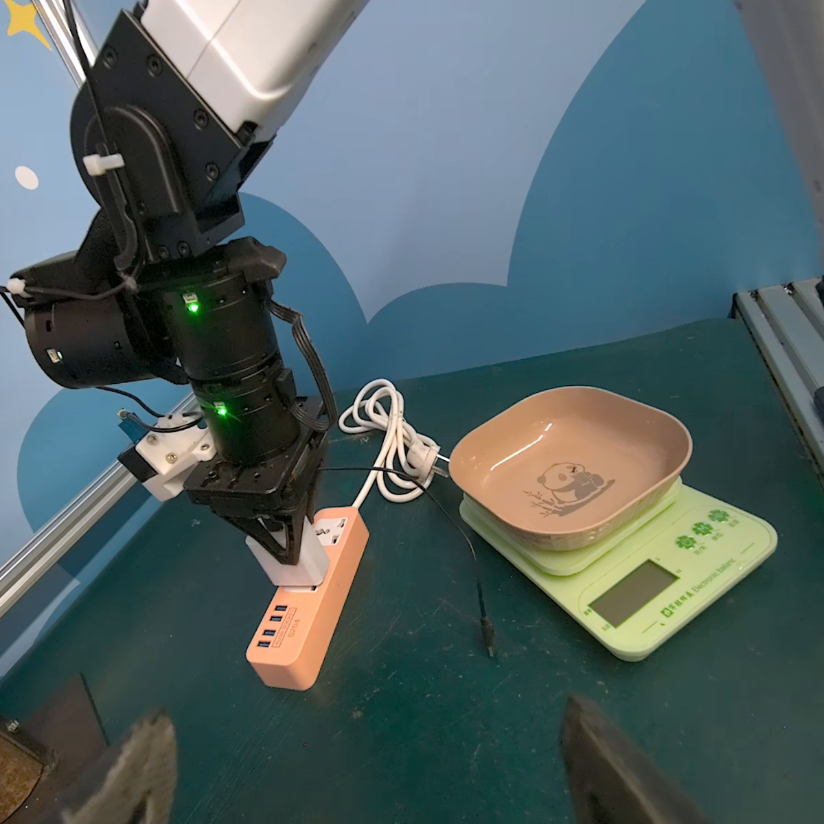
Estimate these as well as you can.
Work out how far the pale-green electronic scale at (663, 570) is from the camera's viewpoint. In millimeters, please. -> 289 mm
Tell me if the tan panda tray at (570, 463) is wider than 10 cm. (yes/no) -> Yes
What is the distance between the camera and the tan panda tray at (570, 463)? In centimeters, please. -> 36.0 cm
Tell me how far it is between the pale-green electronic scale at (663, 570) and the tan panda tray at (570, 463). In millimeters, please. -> 96 mm
